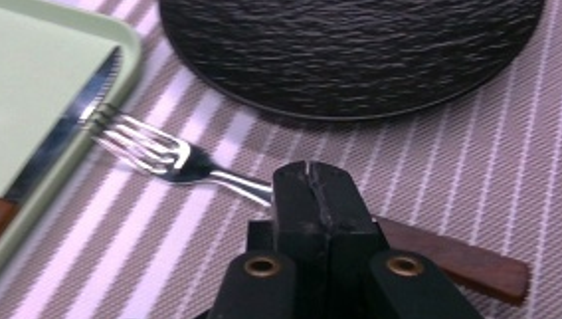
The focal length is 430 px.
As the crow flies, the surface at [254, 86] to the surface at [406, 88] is seven centimetres.
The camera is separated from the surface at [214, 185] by twenty-one centimetres.
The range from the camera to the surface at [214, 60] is twenty-two centimetres.
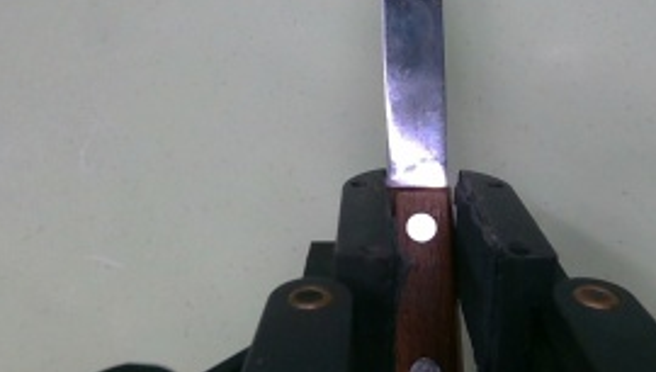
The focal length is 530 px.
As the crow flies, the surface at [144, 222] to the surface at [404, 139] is ten centimetres.
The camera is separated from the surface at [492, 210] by eight centimetres.
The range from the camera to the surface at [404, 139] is ten centimetres.
